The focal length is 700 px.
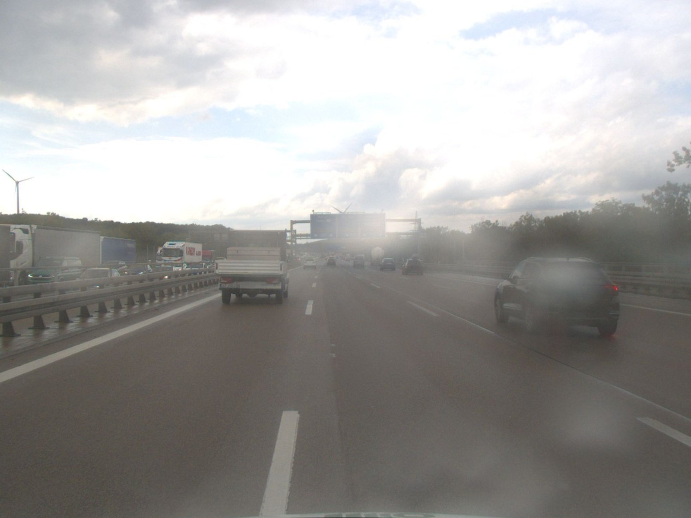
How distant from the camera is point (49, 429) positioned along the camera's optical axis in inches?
241

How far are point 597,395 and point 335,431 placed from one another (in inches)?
131

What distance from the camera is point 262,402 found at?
739cm

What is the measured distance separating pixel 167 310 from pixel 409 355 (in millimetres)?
10450

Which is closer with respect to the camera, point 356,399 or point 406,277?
point 356,399

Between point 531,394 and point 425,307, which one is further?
point 425,307

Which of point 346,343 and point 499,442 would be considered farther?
point 346,343

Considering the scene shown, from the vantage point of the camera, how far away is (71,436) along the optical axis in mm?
5876

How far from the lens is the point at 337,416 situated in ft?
22.0

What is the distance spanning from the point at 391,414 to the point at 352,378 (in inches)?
80.4

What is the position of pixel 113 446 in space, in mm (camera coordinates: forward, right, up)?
(5555, -1850, -1423)

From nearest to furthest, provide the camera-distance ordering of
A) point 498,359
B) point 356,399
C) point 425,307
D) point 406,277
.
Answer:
point 356,399
point 498,359
point 425,307
point 406,277

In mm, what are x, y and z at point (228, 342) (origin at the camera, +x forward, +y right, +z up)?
(12476, -2094, -1417)

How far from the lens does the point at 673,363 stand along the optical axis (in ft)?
33.7

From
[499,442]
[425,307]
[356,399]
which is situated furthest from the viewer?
[425,307]

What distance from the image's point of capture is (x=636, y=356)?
1179cm

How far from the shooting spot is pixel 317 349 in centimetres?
1144

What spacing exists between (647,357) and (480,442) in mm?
6439

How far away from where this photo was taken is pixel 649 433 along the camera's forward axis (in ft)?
20.4

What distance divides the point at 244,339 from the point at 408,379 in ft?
16.2

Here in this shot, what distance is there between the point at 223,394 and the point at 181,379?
1207mm

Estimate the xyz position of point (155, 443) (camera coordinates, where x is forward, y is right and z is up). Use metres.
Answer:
(5.68, -1.55, -1.44)

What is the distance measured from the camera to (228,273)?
779 inches
